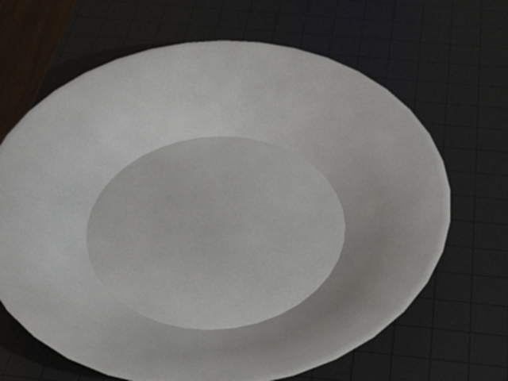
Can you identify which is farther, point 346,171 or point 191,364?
point 346,171

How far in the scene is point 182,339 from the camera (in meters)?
0.412

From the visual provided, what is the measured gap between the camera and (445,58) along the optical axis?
0.525 m

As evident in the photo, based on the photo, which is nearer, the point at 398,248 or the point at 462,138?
the point at 398,248

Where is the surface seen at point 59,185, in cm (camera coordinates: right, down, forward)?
(-7.7, -0.2, 46.2)

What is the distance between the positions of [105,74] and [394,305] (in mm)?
168

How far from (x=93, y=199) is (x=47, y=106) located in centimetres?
4.4

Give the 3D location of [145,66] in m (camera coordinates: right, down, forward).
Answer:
(-0.046, -0.053, 0.494)

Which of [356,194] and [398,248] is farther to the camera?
[356,194]

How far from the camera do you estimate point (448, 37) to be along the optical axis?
1.754 ft

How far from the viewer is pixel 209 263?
440 mm

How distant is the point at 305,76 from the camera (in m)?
0.489

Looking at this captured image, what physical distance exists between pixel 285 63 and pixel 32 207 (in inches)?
4.89

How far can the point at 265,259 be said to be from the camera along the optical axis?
44.0 cm

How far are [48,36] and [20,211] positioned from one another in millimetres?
543

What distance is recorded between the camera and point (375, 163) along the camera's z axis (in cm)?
46.2

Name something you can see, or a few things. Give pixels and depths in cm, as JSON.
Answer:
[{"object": "plate", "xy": [217, 213], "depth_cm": 45.8}]

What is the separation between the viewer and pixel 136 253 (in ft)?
1.459
